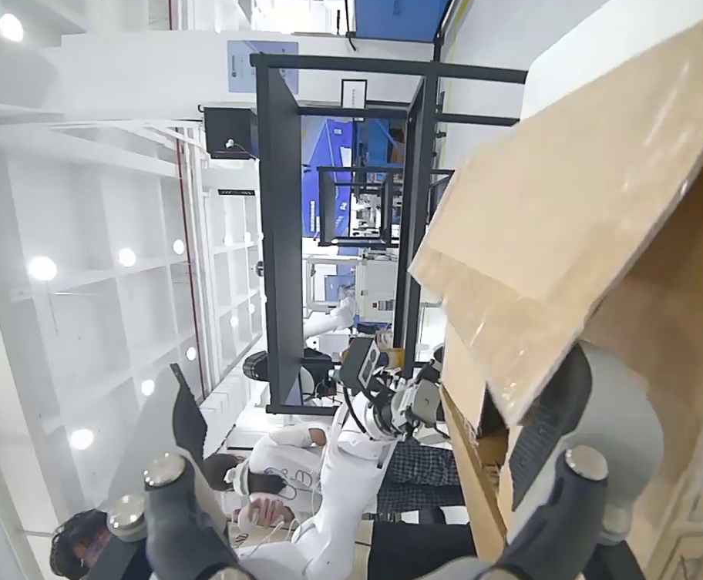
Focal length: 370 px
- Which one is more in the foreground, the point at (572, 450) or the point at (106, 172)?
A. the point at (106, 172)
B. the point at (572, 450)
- B
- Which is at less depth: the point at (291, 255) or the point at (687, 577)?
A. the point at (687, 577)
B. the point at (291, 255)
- A
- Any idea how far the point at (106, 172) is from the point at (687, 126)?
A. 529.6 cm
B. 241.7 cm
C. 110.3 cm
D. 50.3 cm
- A
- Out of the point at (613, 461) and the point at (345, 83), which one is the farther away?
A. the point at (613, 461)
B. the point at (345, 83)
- B
